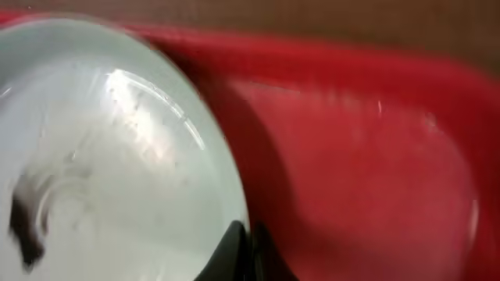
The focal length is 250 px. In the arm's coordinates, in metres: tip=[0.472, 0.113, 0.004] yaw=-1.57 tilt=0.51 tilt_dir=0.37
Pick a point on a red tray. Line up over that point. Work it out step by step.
Red tray: pixel (375, 156)
Going straight down, the gripper lands at: (252, 223)
Gap right in the image ≈ 0.048 m
Gap up in the image ≈ 0.029 m
Image right, in the arm's axes = (cos(yaw), sin(yaw)) = (cos(-1.57), sin(-1.57)) = (0.001, -1.000)
Image up, in the arm's axes = (-sin(yaw), cos(yaw)) = (1.000, 0.001)
Move = gap right × image right + gap up × image up = 0.048 × (0.001, -1.000) + 0.029 × (1.000, 0.001) = (0.029, -0.048) m
New position = tip + move = (0.472, 0.113) + (0.029, -0.048) = (0.501, 0.065) m
Distance to move = √(0.029² + (-0.048)²) = 0.056 m
Already lined up (within 0.02 m)? 0.056 ≥ 0.02, so no
